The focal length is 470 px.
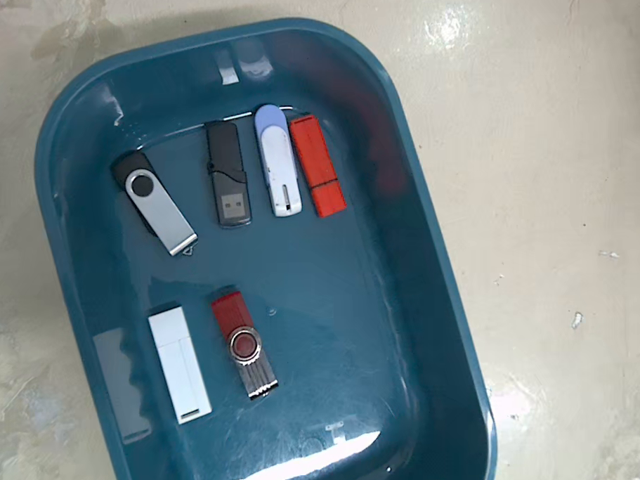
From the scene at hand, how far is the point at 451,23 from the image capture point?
30.9 cm

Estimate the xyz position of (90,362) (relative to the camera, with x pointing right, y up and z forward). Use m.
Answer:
(-0.092, -0.046, 0.191)

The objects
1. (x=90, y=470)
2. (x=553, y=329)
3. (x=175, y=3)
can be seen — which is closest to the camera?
(x=90, y=470)

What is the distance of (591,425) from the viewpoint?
0.300m

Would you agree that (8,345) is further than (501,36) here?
No

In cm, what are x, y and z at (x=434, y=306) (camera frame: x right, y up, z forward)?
(5.9, -3.2, 24.0)

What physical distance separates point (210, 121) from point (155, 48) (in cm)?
6.4

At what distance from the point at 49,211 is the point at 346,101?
0.151m

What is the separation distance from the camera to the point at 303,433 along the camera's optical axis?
265 millimetres

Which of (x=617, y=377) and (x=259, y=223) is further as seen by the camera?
(x=617, y=377)

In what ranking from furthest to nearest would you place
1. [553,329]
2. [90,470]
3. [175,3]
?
[553,329] → [175,3] → [90,470]

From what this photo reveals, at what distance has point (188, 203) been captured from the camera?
0.872 ft

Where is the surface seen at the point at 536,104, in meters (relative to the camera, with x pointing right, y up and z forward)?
(0.145, 0.085, 0.315)

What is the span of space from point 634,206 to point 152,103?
1.034 feet

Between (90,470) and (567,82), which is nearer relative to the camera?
(90,470)

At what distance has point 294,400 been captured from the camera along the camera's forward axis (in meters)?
0.266

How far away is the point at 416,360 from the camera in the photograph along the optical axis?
27.2 cm

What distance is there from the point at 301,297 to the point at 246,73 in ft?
0.383

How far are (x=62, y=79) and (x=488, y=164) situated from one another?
0.255 meters

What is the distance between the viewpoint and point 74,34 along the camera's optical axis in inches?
10.53

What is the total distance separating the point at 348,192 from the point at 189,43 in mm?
115

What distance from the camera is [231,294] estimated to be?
0.265 metres

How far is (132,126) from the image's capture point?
0.820 feet
